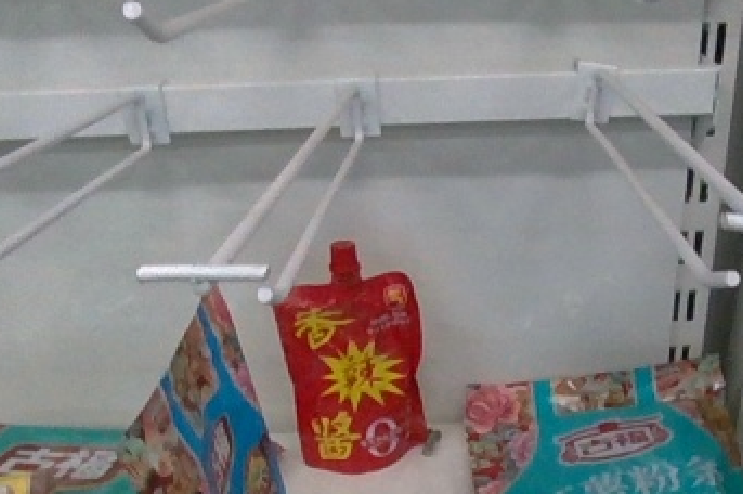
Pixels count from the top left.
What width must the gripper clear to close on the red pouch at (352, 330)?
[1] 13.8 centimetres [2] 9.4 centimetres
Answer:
2
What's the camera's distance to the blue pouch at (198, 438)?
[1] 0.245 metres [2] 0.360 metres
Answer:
2
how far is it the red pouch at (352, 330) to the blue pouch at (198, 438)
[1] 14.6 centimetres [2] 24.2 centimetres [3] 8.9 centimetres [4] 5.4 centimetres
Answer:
2
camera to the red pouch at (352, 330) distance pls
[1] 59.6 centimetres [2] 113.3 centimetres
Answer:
1
